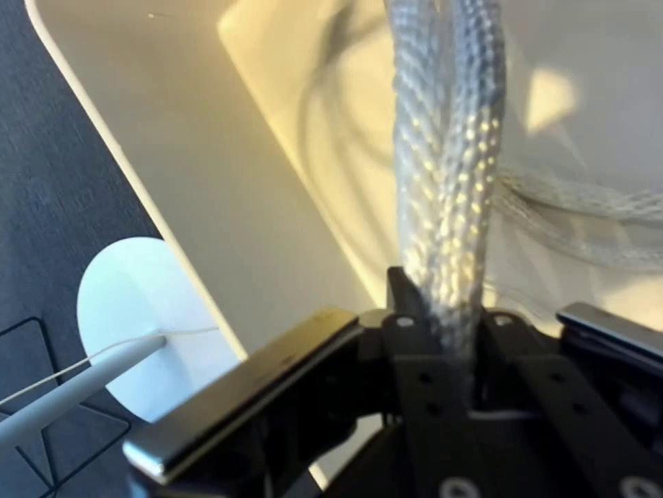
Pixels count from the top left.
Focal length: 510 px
what is distance of the bin wall seen at (196,138) to the camera
A) 63.1 centimetres
B) 32.5 centimetres
Answer:
B
If you measured from the camera, would point (410,341) or point (165,474) be closer?
A) point (410,341)
B) point (165,474)
Answer:
B
Is point (195,222) located more distant from the camera compared to point (95,272)?
A) No
B) Yes
Answer:
A
Can you tell me which is farther away, point (433,167) or point (182,284)?
A) point (433,167)
B) point (182,284)
Answer:
B
Camera distance of point (500,454)?
A) 8.8 centimetres
B) 13.9 centimetres
Answer:
A
